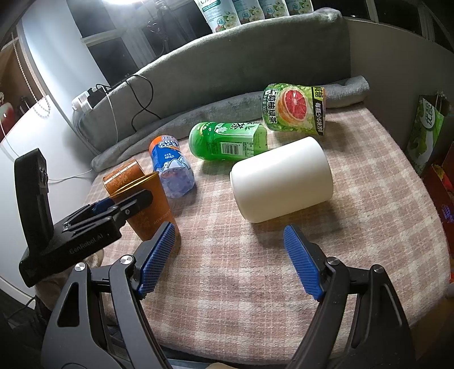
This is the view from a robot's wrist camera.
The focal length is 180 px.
Question: State whether the green bottle at <212, 140> lies to the right or left of the white cup at <289, 178> as seen in the image.
Options: left | right
Answer: left

Question: I'm curious, is the white cup at <289, 178> wider than 12 cm?
Options: No | Yes
Answer: No

Question: If the gripper picked up the green bottle at <212, 140>, would it bring it closer to the camera or farther from the camera to place it at the white cup at <289, 178>?
Options: farther | closer
Answer: closer

